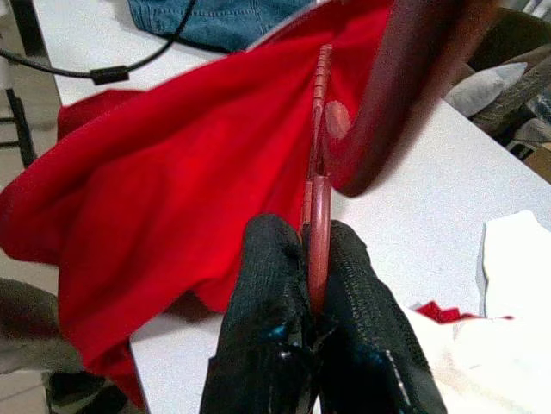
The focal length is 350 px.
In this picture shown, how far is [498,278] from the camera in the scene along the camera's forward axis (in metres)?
0.386

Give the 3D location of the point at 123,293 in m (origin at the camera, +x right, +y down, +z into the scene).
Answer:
(-0.105, 0.062, 0.239)

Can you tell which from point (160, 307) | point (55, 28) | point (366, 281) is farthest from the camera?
point (55, 28)

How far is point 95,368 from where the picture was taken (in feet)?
0.806

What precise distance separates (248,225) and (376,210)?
0.356 metres

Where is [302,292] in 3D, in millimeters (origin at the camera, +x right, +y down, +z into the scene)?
(5, 16, 64)

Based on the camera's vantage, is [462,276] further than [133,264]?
Yes

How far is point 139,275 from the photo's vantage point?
0.239m

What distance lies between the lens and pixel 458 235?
42.8cm

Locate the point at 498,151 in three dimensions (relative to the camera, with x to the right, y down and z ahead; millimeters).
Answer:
(407, -96, 635)

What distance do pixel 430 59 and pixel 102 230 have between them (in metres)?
0.245

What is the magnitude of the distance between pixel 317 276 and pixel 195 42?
585mm

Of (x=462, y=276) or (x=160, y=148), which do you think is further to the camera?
(x=462, y=276)

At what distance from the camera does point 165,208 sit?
0.798ft

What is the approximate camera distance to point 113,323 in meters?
0.239

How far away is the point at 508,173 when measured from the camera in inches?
23.12

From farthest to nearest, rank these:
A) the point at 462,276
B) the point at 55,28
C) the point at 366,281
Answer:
the point at 55,28 > the point at 462,276 > the point at 366,281

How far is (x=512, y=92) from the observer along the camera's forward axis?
1.217 metres

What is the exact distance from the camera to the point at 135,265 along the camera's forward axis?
0.792ft

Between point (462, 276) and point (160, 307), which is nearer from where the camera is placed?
point (160, 307)

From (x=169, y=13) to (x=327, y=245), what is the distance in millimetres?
597

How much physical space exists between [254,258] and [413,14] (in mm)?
51

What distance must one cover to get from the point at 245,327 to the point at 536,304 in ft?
1.410
